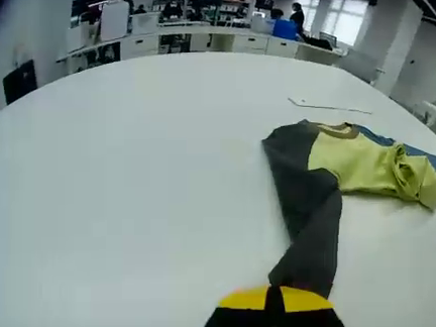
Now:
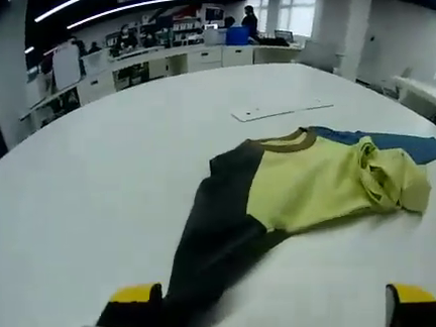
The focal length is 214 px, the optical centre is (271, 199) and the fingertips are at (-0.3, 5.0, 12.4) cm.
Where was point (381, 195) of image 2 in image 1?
[406, 183]
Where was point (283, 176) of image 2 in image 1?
[334, 152]
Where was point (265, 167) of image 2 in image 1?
[320, 143]
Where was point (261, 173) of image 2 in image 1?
[317, 146]
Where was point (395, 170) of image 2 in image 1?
[418, 170]
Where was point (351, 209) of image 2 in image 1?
[384, 186]
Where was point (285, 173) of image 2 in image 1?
[336, 150]
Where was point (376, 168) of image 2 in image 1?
[405, 165]
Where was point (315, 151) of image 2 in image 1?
[358, 142]
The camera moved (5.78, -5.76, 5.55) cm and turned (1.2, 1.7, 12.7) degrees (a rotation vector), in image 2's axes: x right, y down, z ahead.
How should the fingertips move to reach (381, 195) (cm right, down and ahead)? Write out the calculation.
Match in image 1: (406, 183)
Lens distortion: too large to triangulate
Depth by eye: about 23.7 cm
Right of the camera: about 13.4 cm
Down from the camera: about -0.5 cm
Offset = (right, down, depth) - fingertips = (13.4, -0.5, 23.7) - (-0.3, 5.0, 12.4) = (13.7, -5.5, 11.3) cm
Between the fingers? no
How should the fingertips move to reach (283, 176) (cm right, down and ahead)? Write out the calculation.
Match in image 1: (334, 152)
Lens distortion: too large to triangulate
Depth by eye: about 28.2 cm
Right of the camera = (x - centre x) * depth / focal length = (283 - 271) * 28.2 / 214 = 1.6 cm
Down from the camera = (y - centre y) * depth / focal length = (176 - 199) * 28.2 / 214 = -3.0 cm
Offset = (right, down, depth) - fingertips = (1.6, -3.0, 28.2) - (-0.3, 5.0, 12.4) = (1.9, -8.0, 15.8) cm
Between the fingers? no
